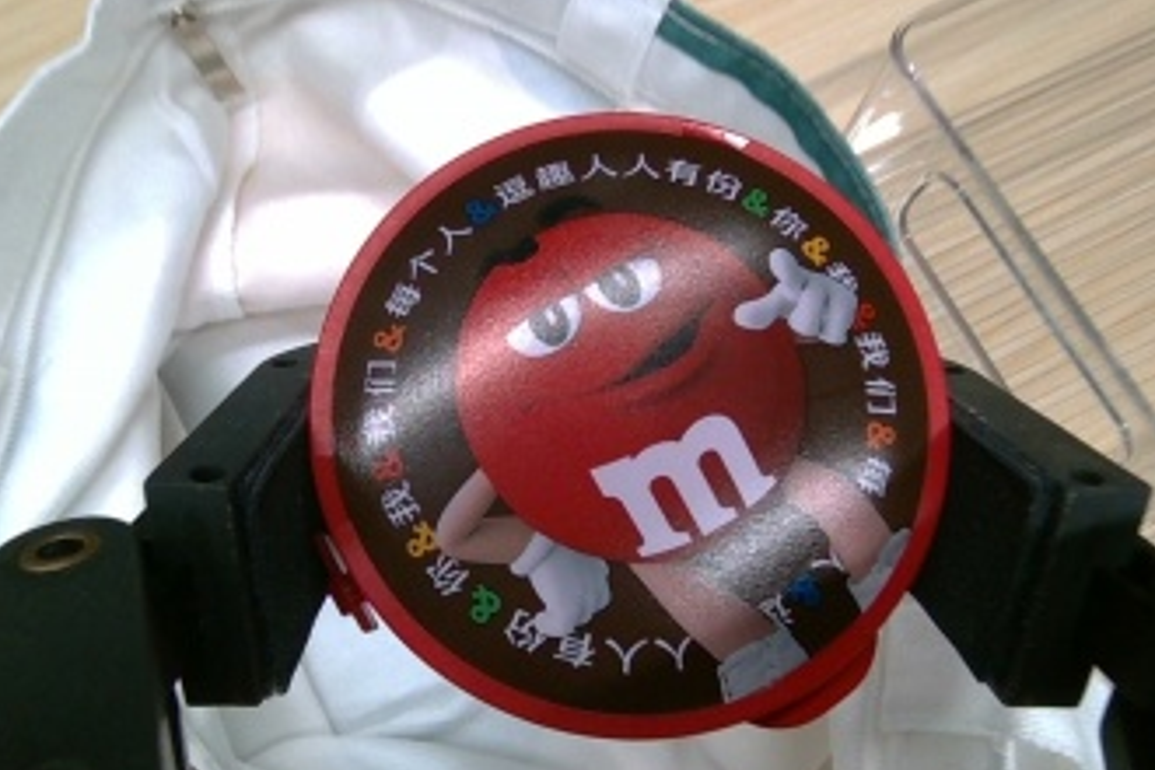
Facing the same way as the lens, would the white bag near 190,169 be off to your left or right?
left
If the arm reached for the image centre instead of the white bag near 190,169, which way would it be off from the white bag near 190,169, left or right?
right
